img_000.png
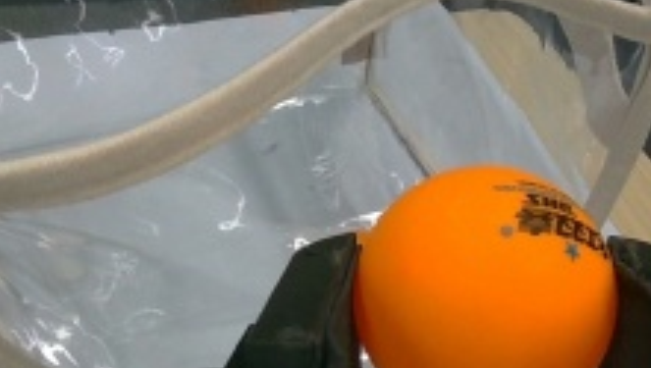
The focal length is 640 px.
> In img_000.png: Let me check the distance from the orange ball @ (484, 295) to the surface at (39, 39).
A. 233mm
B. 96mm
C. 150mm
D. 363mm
D.
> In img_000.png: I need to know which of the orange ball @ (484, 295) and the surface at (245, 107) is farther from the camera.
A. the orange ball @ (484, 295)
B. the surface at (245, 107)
B.
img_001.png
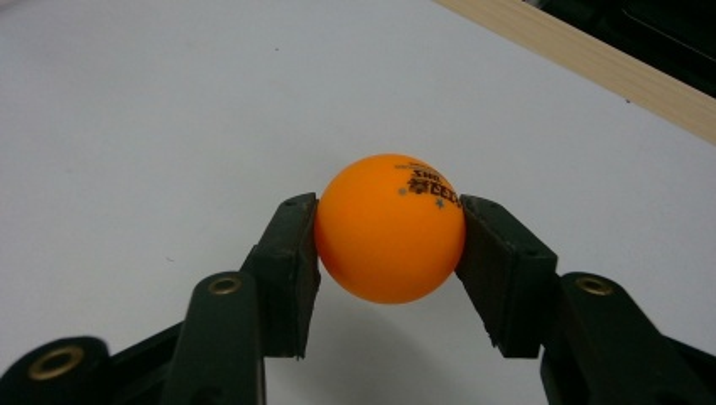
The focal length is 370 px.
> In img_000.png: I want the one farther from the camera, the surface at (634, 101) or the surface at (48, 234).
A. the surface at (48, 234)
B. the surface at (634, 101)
A.
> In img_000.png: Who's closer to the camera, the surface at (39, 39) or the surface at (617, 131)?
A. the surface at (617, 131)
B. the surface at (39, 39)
A.
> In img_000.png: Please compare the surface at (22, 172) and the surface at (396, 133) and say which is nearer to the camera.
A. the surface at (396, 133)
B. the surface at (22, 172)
B.
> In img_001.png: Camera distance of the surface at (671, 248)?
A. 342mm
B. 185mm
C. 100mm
B.
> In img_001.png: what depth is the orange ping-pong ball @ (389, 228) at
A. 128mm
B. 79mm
B.
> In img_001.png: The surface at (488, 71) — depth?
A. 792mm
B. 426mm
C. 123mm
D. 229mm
D.
